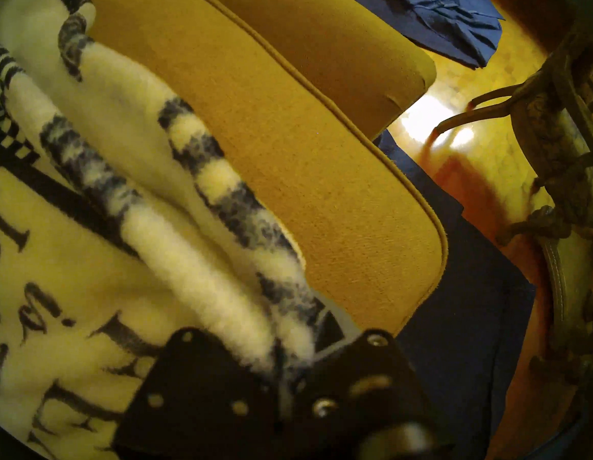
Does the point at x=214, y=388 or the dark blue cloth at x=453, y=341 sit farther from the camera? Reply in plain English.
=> Between the point at x=214, y=388 and the dark blue cloth at x=453, y=341, the greater distance from the camera belongs to the dark blue cloth at x=453, y=341.
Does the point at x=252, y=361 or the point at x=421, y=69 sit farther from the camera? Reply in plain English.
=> Between the point at x=252, y=361 and the point at x=421, y=69, the greater distance from the camera belongs to the point at x=421, y=69.
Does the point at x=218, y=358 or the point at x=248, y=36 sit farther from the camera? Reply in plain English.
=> Between the point at x=218, y=358 and the point at x=248, y=36, the greater distance from the camera belongs to the point at x=248, y=36.
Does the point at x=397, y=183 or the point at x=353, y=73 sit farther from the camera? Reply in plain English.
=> Between the point at x=397, y=183 and the point at x=353, y=73, the greater distance from the camera belongs to the point at x=353, y=73.
